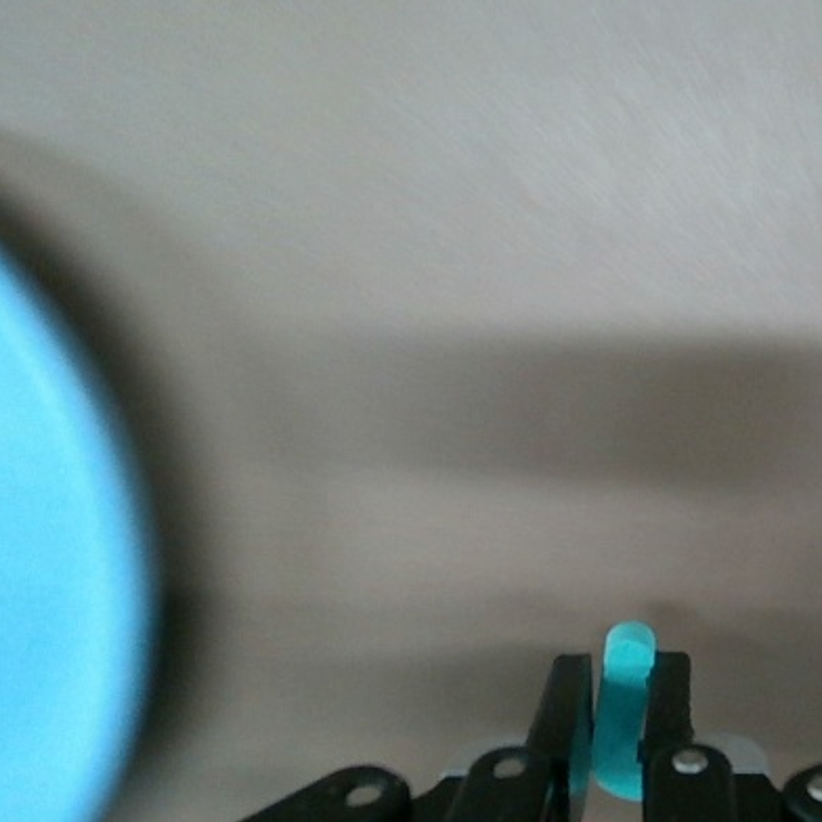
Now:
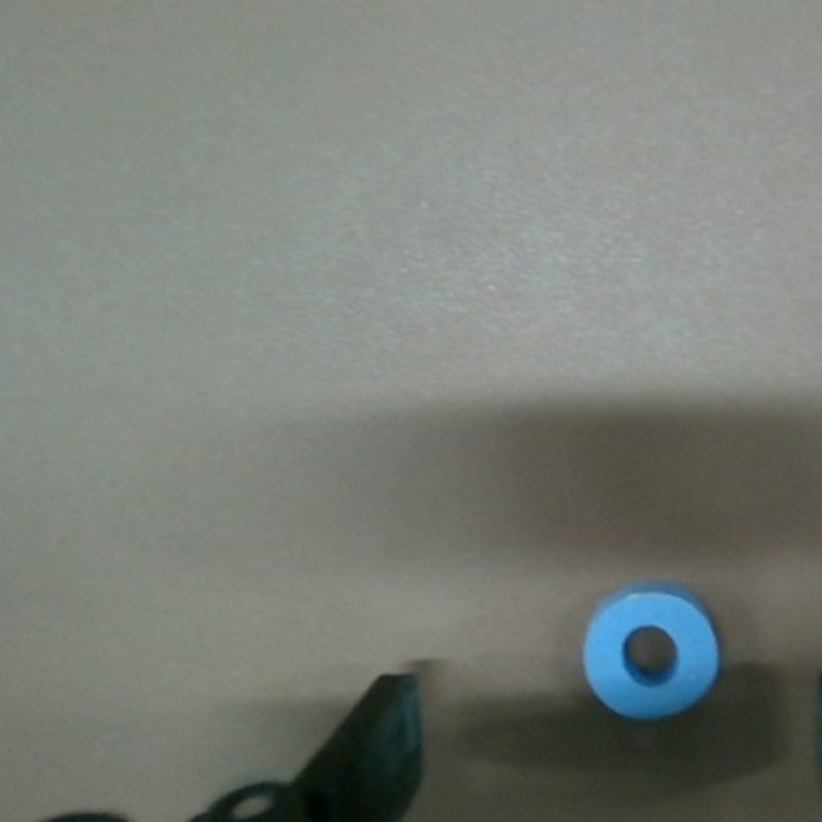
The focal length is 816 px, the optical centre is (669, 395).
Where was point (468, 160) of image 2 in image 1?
out of view
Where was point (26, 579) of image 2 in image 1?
[442, 372]
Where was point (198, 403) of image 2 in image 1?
[620, 236]
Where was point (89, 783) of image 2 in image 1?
[470, 558]
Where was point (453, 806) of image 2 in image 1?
[783, 633]
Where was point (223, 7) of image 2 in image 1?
out of view
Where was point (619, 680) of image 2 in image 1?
out of view
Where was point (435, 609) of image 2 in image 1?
[801, 456]
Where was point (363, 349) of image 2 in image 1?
[781, 209]
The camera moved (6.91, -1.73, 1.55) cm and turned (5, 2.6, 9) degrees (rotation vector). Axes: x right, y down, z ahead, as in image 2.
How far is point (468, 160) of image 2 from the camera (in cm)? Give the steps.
Same point in image 1: out of view, so can't triangulate
Estimated depth ≈ 15.5 cm
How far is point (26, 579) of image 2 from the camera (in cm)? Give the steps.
Same point in image 1: (442, 372)
Lens distortion: small
Corrected for the turn = (442, 372) rotated by (-5, -2.6, -9) degrees = (406, 483)
Disparity in x = 406 − 26 = 380 px
Pixels from centre = 406 − 669 = -263 px
Depth = (focal length × move right − pixels from centre × move ahead) ÷ disparity = (816 × 6.91 − (-263) × 1.55) ÷ 380 = (5638.56 − (-407.65)) ÷ 380 = 6046.21 ÷ 380 = 15.9 cm
